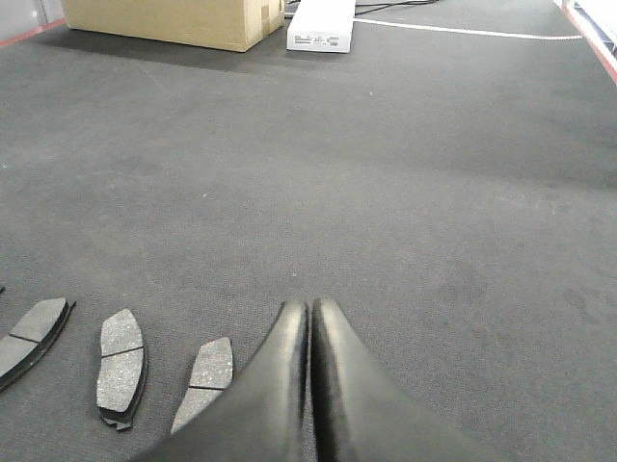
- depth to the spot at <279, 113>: 80.0 cm
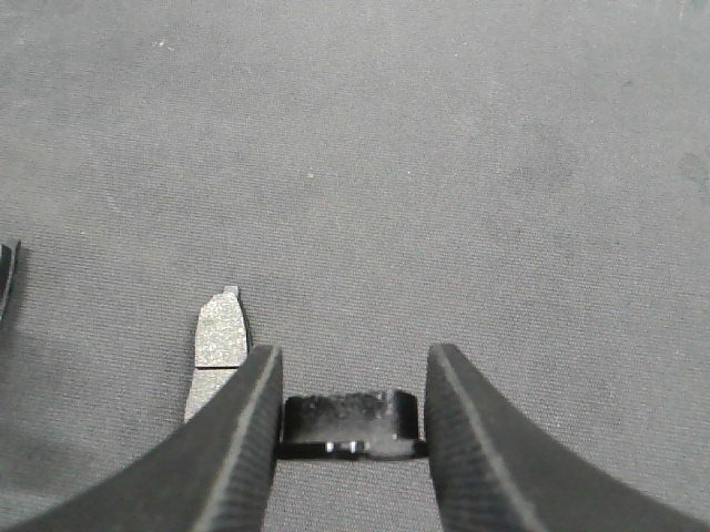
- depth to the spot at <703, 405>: 32.7 cm
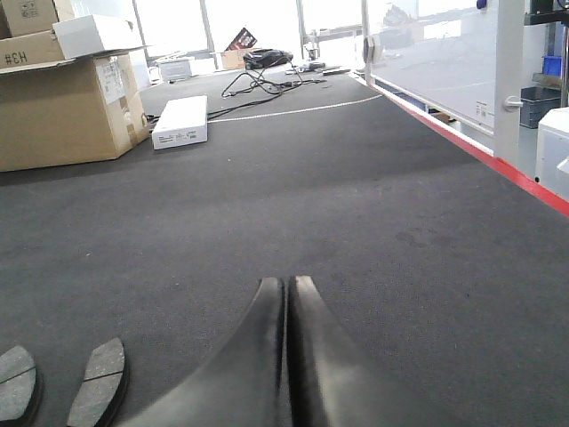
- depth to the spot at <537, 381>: 31.4 cm
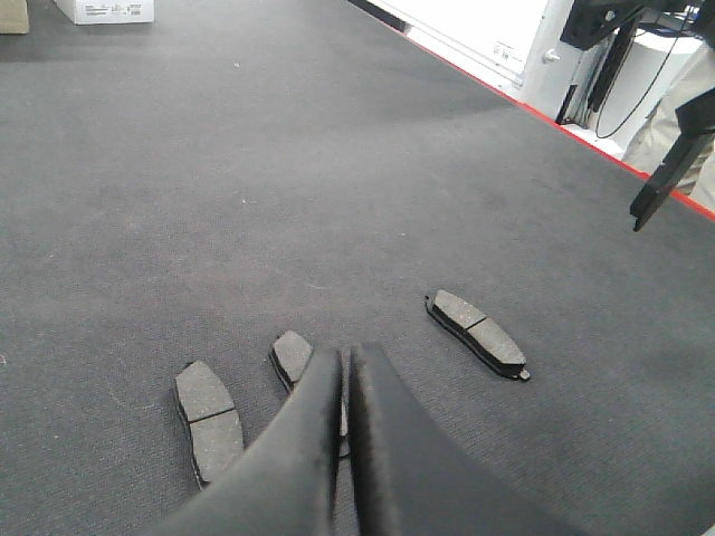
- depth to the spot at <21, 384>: 38.8 cm
